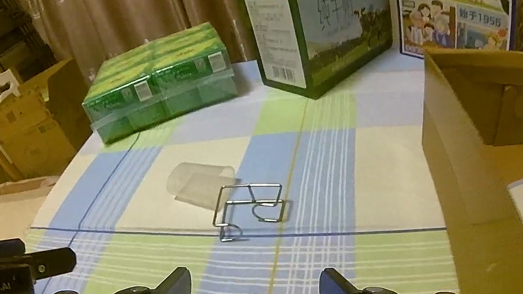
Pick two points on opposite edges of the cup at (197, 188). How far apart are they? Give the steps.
Real span: about 5.5 cm
Opposite edges: (192, 204), (207, 164)
Apparent span = sqrt((207 - 192)^2 + (204 - 164)^2) = 43 px
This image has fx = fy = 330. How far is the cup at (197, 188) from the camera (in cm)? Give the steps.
Distance from the camera = focal length * real span / apparent span = 330 * 5.5 / 43 = 42.2 cm
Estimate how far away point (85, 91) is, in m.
1.165
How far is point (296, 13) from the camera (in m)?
0.401
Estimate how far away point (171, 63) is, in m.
0.501
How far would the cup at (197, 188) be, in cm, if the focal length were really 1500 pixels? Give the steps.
Distance from the camera = focal length * real span / apparent span = 1500 * 5.5 / 43 = 191.9 cm
